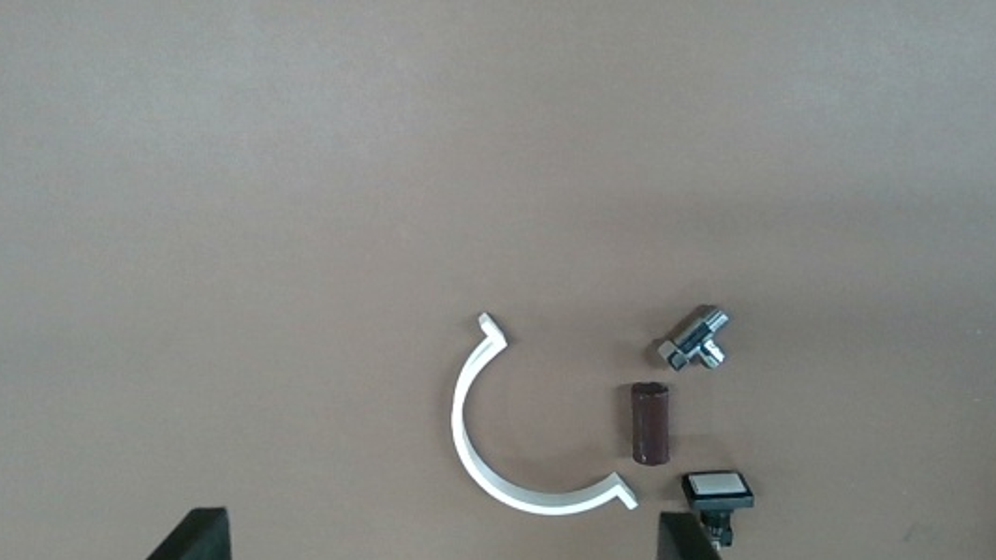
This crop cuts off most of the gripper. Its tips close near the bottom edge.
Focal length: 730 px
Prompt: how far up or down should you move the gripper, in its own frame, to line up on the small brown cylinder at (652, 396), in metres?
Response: 0.065 m down.

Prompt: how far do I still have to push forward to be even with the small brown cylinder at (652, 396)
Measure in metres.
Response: Around 0.399 m.

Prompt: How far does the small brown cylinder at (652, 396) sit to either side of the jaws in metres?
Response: 0.137 m right.

